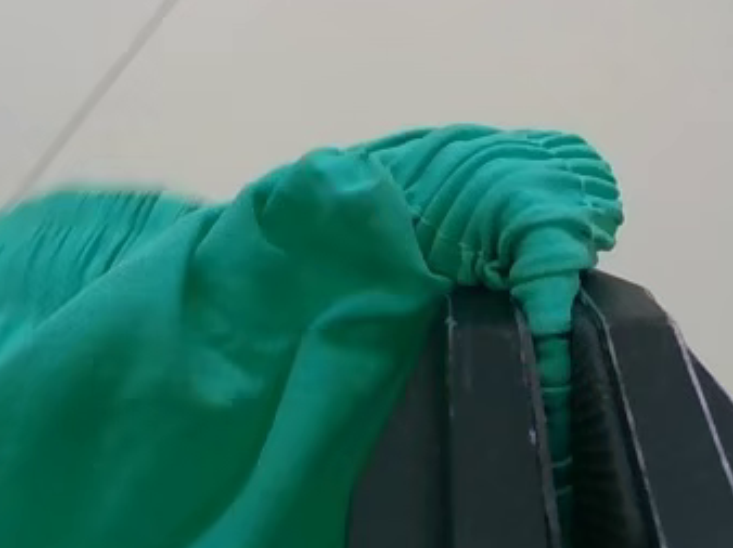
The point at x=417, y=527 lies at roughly 6.2 cm from the camera.
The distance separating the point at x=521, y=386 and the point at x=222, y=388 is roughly 4.6 cm.
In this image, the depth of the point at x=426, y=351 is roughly 7.5 cm.
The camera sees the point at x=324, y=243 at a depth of 9.6 cm.
